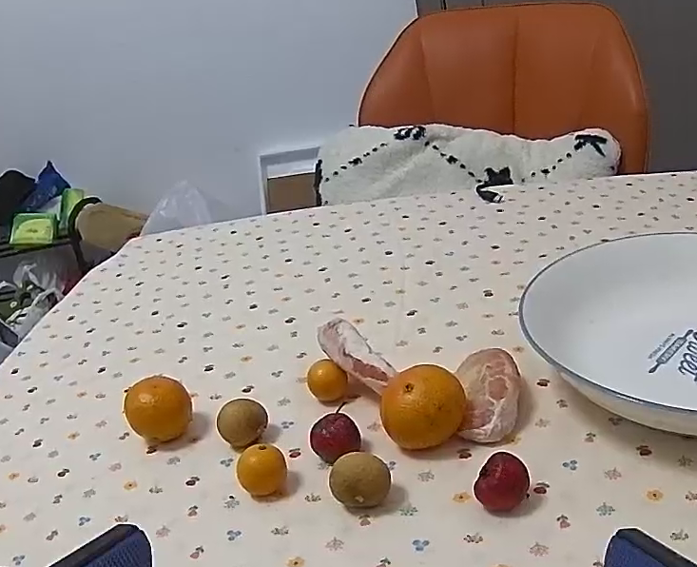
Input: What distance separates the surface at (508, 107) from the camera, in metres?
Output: Depth: 1.116 m.
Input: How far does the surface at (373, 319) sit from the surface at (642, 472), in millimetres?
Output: About 231 mm, straight-line.
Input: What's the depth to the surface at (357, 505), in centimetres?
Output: 31.2 cm from the camera.
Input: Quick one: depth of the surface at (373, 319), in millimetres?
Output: It's roughly 488 mm from the lens.
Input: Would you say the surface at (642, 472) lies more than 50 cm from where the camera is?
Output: No
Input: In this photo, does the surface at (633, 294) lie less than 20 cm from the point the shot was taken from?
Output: No
